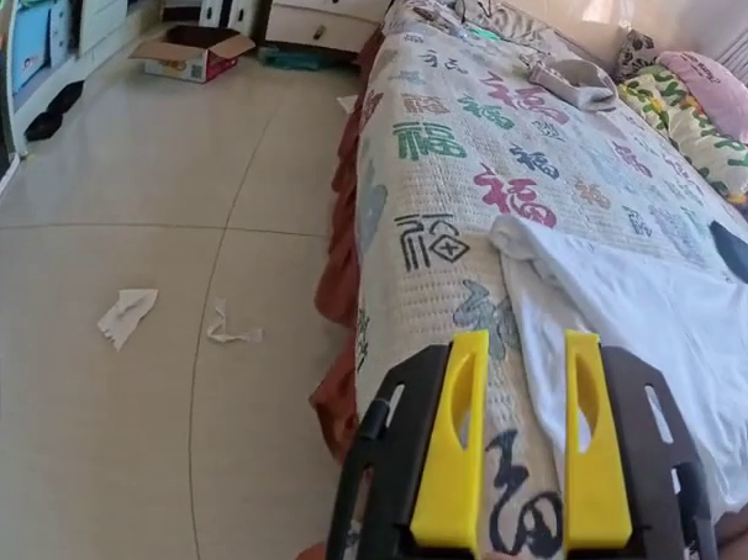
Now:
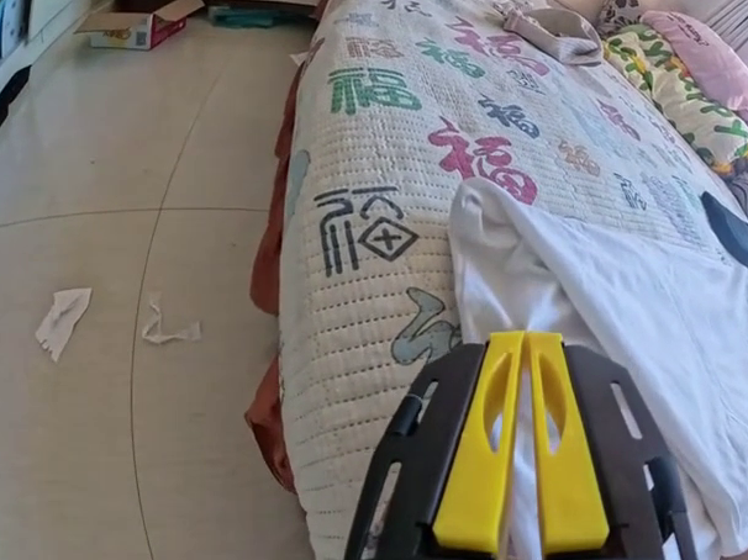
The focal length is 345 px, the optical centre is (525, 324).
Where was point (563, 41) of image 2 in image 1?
[582, 90]
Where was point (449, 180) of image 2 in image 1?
[490, 211]
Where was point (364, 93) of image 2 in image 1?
[423, 143]
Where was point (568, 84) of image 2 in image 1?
[586, 130]
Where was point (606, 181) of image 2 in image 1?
[615, 213]
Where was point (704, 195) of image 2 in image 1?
[712, 224]
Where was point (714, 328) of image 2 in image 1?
[710, 333]
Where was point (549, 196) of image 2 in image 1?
[566, 224]
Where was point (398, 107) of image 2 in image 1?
[449, 156]
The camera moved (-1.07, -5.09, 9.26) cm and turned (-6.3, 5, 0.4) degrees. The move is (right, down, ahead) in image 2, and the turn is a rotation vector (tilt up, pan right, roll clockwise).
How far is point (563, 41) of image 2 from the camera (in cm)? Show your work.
Match in image 1: (582, 90)
Lens distortion: too large to triangulate
Estimated depth ≈ 67.9 cm
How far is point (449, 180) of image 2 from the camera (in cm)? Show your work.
Match in image 1: (490, 211)
Lens distortion: too large to triangulate
Estimated depth ≈ 27.5 cm
